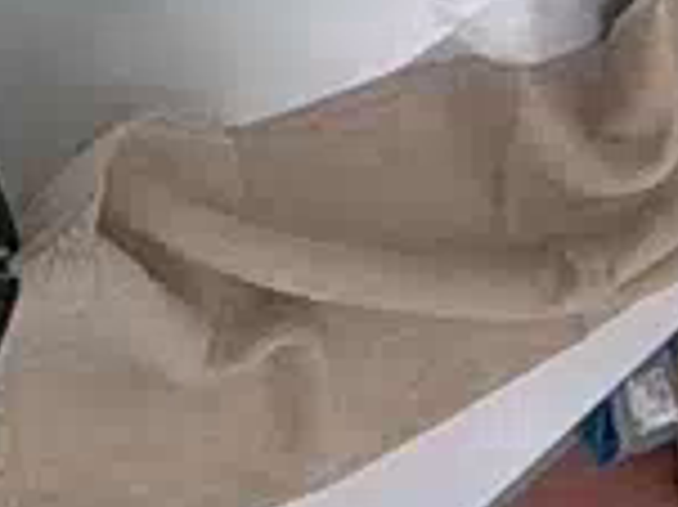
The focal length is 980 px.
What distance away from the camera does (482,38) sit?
43.7 cm

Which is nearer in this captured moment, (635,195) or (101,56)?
(101,56)

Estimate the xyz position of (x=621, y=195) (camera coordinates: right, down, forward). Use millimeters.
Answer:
(146, -30, 503)

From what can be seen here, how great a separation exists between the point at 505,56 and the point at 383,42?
0.072 meters

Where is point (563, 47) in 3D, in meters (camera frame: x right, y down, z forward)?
(0.108, -0.099, 0.470)

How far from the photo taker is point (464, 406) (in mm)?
537

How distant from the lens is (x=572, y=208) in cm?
49.3

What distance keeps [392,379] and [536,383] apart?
14.1 cm

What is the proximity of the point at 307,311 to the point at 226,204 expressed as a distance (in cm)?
7.2

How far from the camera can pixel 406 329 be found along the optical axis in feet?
1.584

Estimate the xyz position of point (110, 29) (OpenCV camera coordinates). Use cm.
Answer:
(-7.9, -7.7, 33.6)

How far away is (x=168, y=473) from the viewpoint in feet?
1.457

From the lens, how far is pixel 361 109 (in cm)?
41.4

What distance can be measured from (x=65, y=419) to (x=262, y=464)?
0.365 ft

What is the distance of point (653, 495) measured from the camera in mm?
2853

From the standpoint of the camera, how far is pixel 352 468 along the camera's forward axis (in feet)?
1.682

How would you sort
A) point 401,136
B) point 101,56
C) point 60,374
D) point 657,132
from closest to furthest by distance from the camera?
point 101,56 < point 60,374 < point 401,136 < point 657,132

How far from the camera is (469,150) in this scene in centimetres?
45.2

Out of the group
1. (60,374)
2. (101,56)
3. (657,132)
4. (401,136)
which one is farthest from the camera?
(657,132)

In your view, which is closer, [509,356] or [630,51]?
[630,51]

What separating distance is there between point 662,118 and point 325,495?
265mm

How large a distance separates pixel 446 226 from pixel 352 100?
8.4 centimetres
